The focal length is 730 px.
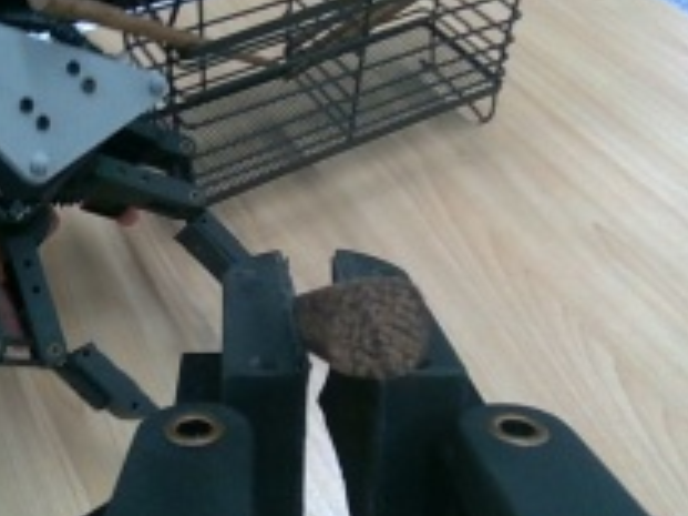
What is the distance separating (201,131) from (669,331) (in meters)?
0.28

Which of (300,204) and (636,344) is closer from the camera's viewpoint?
(636,344)

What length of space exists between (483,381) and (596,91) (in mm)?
246

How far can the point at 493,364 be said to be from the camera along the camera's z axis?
0.35 meters

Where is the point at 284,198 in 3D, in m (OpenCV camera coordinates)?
(-0.036, -0.034, 0.417)

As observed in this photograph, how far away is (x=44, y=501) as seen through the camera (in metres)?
0.29

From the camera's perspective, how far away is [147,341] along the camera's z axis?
0.34m

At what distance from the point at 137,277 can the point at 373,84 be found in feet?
0.69

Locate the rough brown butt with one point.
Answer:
(360, 324)

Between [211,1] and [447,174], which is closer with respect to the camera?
[447,174]

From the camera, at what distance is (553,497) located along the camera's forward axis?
0.07m

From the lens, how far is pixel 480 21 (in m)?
0.54

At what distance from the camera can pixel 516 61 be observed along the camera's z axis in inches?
20.35

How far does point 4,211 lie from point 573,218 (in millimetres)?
300

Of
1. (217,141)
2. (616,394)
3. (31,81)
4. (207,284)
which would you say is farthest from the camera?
(217,141)

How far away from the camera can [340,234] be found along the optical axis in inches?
15.75

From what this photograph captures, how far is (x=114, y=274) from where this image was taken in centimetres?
37.1

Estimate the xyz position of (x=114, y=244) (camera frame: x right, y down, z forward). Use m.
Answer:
(-0.126, -0.007, 0.384)
